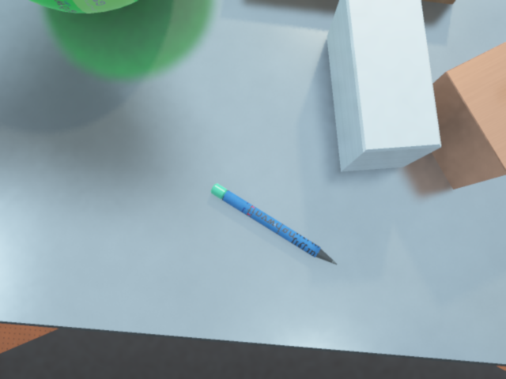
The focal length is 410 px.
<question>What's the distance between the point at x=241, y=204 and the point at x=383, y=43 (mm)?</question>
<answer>125</answer>
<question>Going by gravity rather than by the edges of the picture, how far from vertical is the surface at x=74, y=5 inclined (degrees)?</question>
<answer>9</answer>
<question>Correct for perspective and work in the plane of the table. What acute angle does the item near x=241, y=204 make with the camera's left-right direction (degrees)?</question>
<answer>32</answer>
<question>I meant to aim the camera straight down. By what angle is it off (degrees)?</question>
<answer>8</answer>
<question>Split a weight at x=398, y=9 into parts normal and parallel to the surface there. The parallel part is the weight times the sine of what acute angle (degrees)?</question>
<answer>0</answer>
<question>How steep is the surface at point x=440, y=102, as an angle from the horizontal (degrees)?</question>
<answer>90</answer>
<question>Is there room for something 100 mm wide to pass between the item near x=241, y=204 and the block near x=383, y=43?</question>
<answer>no</answer>
